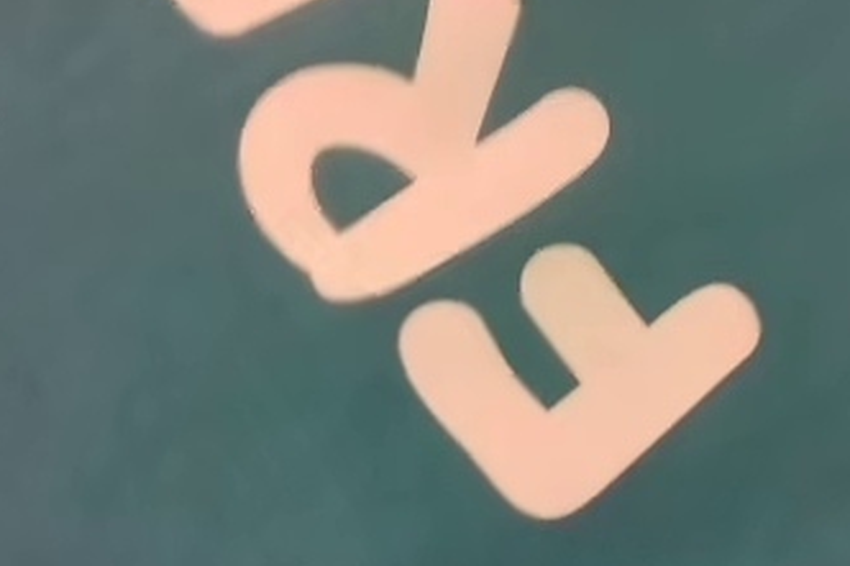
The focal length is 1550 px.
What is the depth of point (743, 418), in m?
0.218
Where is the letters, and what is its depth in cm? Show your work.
Pixel: (464, 206)
Edges: (360, 65), (482, 239)
Apparent size = √((482 - 360)² + (239 - 65)²) = 213 px
Physical size ≈ 2.8 cm
Depth = focal length × physical size / apparent size = 1550 × 2.8 / 213 = 20.4 cm
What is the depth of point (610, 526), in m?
0.209
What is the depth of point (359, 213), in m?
0.204
